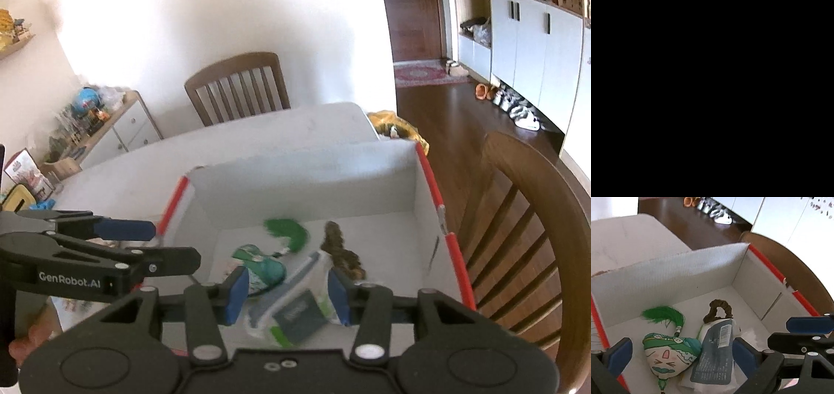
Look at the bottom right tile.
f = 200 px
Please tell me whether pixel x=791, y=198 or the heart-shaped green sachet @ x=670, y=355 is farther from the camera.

The more distant is pixel x=791, y=198.

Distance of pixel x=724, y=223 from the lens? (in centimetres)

227.3 cm, roughly.

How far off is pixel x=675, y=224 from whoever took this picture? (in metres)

I'd estimate 2.006 m.

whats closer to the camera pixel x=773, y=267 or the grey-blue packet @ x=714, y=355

Should be the grey-blue packet @ x=714, y=355.

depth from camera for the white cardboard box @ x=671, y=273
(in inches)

I'd estimate 11.3 in.

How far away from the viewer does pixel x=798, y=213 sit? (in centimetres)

About 158.4 cm from the camera.

